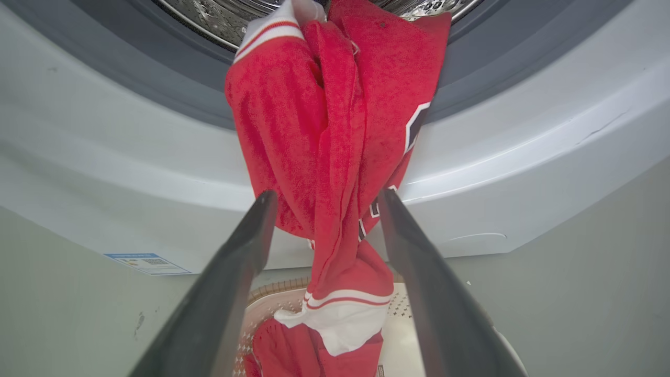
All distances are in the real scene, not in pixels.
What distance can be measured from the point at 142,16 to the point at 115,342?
1.545 feet

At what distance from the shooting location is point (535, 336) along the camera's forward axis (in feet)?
1.290

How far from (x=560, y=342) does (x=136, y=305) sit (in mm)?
688

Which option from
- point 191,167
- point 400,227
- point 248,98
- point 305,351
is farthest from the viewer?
point 305,351

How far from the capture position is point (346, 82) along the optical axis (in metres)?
0.151

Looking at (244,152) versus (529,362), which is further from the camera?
(529,362)

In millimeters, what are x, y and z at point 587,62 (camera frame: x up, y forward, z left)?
(77, 158, -164)

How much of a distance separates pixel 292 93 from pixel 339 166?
0.052m

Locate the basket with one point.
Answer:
(261, 296)

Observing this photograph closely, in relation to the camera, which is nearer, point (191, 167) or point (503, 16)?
point (503, 16)

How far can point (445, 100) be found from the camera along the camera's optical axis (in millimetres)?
177

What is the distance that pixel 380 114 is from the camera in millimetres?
159

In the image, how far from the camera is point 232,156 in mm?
220

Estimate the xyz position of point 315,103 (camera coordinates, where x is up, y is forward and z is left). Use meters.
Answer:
(0.047, 0.157, 0.011)

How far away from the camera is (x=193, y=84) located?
164 mm

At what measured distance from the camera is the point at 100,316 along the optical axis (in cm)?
40.6

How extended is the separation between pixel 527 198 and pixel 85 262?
0.700m

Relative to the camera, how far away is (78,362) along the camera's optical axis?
36.7 cm

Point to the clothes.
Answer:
(314,131)
